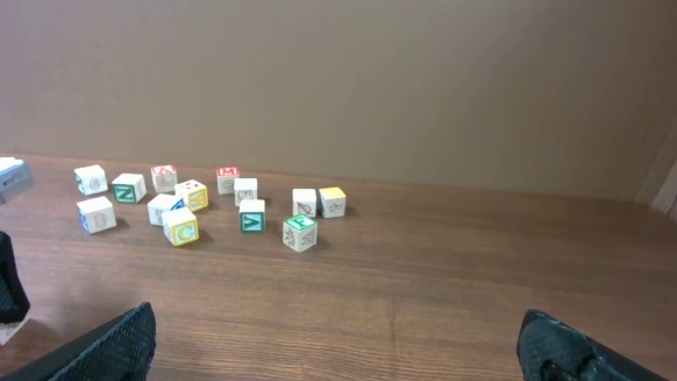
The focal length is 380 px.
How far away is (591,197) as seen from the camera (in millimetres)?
649

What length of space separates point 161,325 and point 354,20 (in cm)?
45.4

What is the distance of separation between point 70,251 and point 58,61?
0.337 m

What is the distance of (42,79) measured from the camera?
0.580 metres

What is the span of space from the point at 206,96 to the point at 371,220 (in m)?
0.322

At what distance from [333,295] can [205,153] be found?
37.2 centimetres

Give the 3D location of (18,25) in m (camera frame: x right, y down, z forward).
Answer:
(-0.470, -0.243, 0.546)

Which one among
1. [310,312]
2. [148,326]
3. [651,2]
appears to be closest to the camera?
[148,326]

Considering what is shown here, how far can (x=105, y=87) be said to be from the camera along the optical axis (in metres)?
0.584

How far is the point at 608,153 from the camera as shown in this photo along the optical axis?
0.618 meters

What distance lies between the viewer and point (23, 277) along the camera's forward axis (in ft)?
1.194

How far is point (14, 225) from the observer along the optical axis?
0.440 m

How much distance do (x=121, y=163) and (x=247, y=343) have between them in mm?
455

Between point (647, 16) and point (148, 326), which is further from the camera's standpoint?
point (647, 16)

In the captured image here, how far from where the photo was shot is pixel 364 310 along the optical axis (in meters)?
0.362

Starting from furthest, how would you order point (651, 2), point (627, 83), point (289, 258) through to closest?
point (627, 83) > point (651, 2) > point (289, 258)

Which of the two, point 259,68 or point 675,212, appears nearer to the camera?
point 259,68

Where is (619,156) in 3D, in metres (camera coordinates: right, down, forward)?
(0.465, -0.056, 0.620)

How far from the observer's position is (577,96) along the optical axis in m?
0.579

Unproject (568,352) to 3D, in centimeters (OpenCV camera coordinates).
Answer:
(4.6, 3.2, 7.5)

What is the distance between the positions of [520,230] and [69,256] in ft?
1.828

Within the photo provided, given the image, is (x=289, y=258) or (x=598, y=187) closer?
(x=289, y=258)

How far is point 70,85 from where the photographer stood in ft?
1.912
